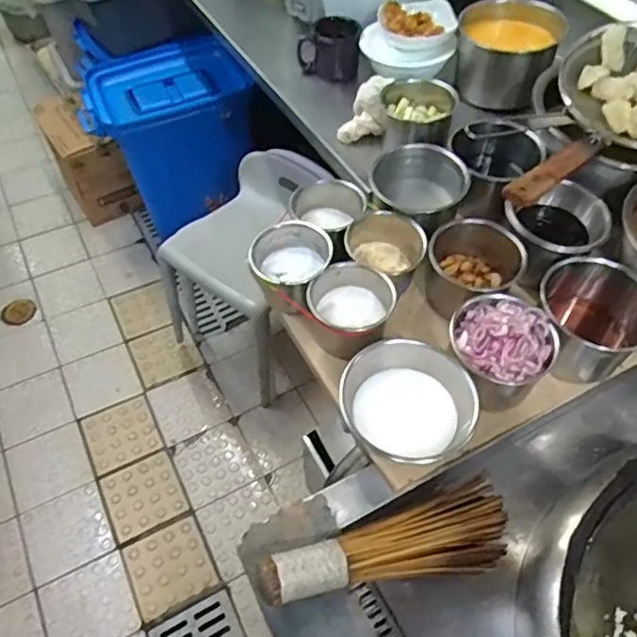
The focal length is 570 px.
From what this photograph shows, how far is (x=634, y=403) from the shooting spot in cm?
87.6

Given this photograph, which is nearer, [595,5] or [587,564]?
[587,564]

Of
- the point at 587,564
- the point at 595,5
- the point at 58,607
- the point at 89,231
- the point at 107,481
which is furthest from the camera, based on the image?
the point at 89,231

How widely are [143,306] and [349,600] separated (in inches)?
54.00

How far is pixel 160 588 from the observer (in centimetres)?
133.8

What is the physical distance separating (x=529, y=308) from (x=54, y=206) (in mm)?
1737

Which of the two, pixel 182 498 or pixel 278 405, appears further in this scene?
pixel 278 405

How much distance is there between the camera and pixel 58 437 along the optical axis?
5.080ft

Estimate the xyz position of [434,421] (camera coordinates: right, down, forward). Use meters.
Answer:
(0.149, 0.132, 0.734)

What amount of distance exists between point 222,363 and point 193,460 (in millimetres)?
294

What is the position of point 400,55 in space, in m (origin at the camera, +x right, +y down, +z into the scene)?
(0.160, -0.511, 1.114)

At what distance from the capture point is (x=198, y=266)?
60.62 inches

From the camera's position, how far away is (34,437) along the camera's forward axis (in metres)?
1.543

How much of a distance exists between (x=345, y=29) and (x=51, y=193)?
129.0cm

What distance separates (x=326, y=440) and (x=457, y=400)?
1.881 feet

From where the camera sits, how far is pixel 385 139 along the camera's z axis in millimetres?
1015

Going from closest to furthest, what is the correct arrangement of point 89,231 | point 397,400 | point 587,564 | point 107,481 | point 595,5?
point 587,564, point 397,400, point 595,5, point 107,481, point 89,231

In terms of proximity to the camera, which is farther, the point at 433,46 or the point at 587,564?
the point at 433,46

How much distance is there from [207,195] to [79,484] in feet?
3.184

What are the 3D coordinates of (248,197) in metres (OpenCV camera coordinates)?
(-0.180, -0.310, 1.469)

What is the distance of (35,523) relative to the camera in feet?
4.645

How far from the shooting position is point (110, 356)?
1.734m

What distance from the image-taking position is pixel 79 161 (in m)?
1.855
